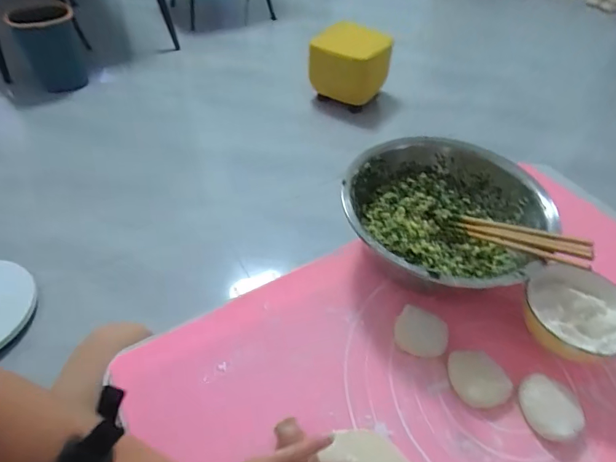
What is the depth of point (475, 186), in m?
0.503
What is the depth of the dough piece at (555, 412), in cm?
43.8
